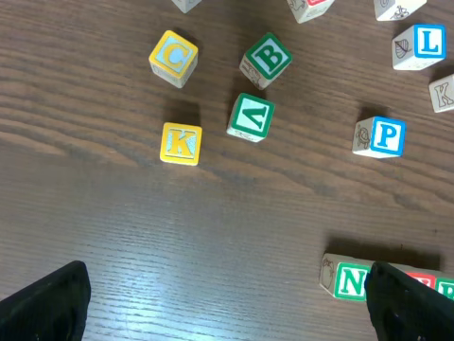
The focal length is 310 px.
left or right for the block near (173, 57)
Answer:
Left
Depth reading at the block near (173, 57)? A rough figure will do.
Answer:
24 cm
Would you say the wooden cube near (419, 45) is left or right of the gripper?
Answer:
Right
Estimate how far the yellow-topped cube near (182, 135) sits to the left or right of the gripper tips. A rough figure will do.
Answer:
3 cm to the left
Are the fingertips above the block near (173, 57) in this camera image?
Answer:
No
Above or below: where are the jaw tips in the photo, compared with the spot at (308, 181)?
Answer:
Below
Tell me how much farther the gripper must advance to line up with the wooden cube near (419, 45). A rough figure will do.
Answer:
22 cm
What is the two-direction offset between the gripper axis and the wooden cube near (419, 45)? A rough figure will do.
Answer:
17 cm to the right, 5 cm up
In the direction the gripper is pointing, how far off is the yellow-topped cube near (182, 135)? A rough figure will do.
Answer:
16 cm
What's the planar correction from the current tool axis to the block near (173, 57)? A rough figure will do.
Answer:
4 cm to the left, 5 cm up
